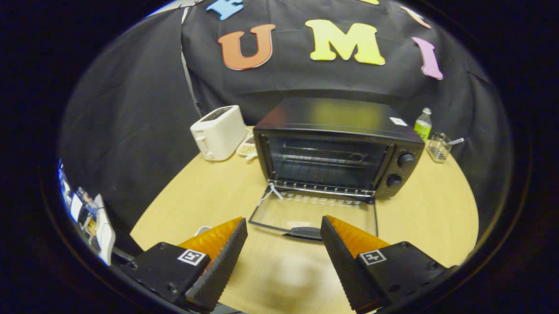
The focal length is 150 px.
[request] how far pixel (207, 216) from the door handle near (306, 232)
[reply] The distance is about 251 millimeters.
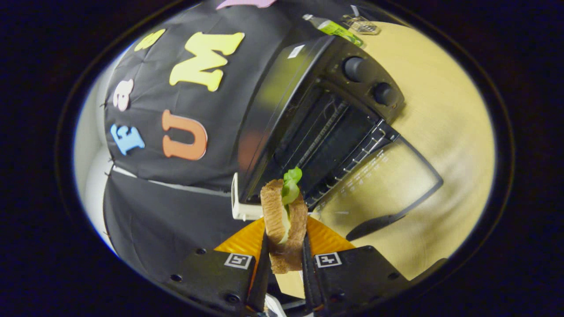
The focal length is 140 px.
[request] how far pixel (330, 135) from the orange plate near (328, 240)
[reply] The distance is about 258 millimeters.
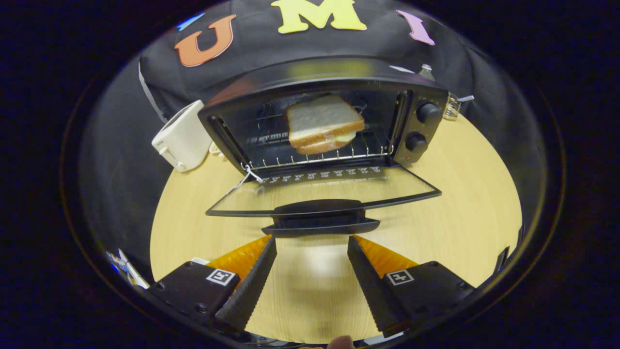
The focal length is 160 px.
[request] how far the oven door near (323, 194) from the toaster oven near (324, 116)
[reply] The distance is about 139 millimeters.
